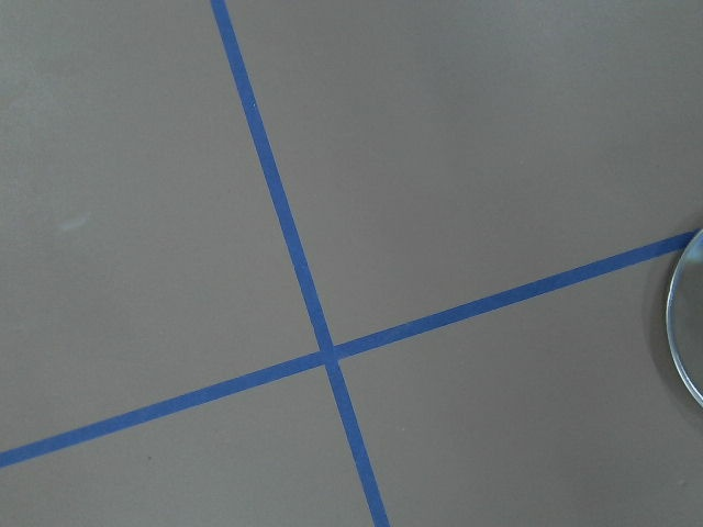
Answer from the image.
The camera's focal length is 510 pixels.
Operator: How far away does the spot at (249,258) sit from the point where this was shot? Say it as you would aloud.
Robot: Thirty-six centimetres.
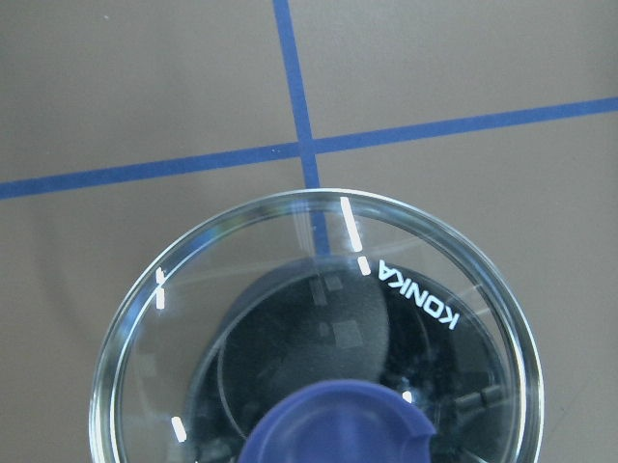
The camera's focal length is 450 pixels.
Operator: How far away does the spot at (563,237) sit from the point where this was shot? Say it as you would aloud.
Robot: Thirty-three centimetres.
